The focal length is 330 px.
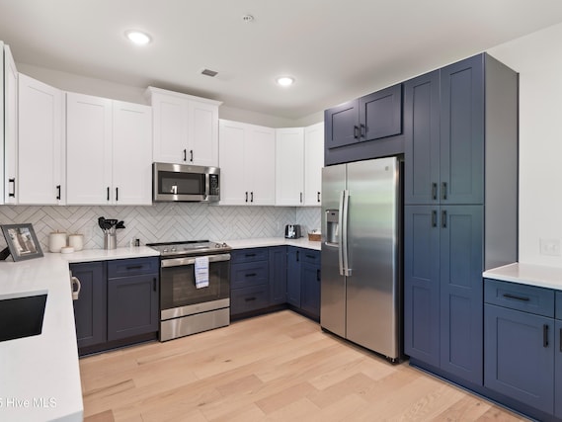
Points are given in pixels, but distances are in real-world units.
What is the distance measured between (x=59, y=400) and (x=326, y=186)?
2.94m

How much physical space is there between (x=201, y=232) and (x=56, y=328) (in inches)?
118

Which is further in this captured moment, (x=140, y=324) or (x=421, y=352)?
(x=140, y=324)

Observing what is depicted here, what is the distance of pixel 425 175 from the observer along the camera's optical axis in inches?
103

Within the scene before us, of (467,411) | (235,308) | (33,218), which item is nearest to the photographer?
(467,411)

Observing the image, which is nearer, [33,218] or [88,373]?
[88,373]

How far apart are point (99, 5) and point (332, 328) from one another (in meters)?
3.34

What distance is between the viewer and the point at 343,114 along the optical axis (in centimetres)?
330

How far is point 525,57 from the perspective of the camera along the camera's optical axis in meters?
2.53

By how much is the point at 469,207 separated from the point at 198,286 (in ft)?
8.65

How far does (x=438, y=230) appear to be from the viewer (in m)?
2.54

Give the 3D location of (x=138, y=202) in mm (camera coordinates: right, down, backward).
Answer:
(-1497, -94, -3438)

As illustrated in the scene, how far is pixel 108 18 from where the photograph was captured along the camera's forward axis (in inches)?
92.0

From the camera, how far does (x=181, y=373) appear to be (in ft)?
8.82

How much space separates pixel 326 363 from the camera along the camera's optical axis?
285 cm

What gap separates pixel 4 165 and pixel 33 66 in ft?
5.26

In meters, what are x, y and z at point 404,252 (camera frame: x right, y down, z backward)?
(1.06, 0.36, -2.79)

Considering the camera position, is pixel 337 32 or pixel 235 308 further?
pixel 235 308

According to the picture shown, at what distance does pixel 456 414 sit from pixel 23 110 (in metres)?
3.93

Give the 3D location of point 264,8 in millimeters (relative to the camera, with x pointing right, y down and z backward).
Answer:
(-114, -1375, -2215)

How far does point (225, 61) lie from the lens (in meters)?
3.04

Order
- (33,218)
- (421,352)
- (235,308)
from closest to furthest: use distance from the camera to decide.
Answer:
(421,352) < (33,218) < (235,308)

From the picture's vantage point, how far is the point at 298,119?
16.7 feet
